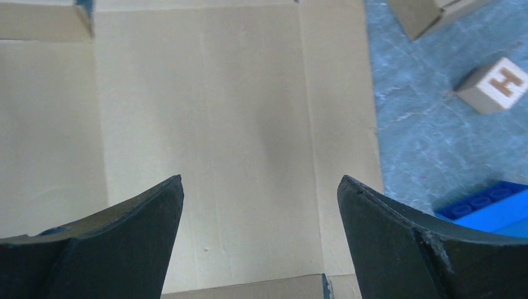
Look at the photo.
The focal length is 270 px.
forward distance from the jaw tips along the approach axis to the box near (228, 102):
0.123 metres
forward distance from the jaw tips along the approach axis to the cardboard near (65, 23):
0.205 metres
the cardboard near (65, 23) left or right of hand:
left
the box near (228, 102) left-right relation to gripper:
left
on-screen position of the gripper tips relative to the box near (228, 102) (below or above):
below
